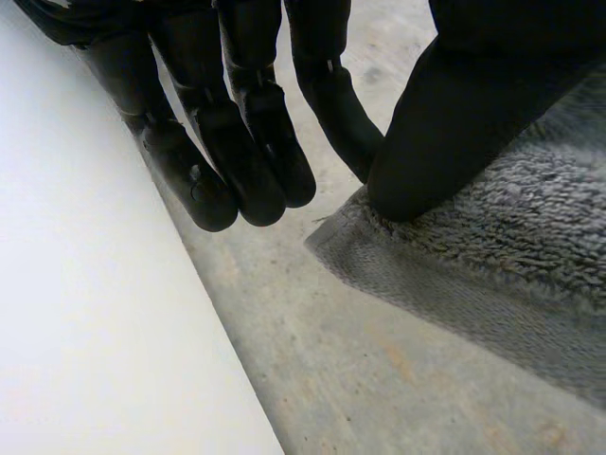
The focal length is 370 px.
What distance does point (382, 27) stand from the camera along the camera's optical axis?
757mm

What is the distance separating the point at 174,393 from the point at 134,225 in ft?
1.052

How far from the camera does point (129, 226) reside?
24.47 inches

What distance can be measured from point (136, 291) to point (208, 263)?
0.251 meters

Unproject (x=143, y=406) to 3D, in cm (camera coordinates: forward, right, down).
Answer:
(38.0, -16.5, 18.1)

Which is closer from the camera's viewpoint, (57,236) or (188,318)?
(57,236)

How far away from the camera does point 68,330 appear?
358 millimetres

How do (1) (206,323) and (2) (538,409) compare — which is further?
(1) (206,323)

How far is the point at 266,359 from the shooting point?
626 millimetres

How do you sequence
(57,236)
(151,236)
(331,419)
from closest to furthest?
(57,236)
(331,419)
(151,236)

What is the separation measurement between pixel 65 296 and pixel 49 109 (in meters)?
0.423

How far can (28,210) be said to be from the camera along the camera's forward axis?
1.396 ft

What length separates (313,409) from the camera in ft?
1.857

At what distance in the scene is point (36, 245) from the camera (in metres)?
0.397

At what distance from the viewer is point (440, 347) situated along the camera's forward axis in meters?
0.531

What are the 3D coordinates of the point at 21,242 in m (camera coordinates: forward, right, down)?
(0.381, -0.293, 0.012)

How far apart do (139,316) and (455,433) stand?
1.448 ft

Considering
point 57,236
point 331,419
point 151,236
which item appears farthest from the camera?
point 151,236

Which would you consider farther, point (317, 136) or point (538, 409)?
point (317, 136)

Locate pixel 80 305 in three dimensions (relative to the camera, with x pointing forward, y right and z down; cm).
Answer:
(39.3, -23.9, 8.0)

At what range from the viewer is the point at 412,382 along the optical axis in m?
0.528

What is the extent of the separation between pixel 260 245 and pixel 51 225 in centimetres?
35.9

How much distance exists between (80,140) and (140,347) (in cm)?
43.2
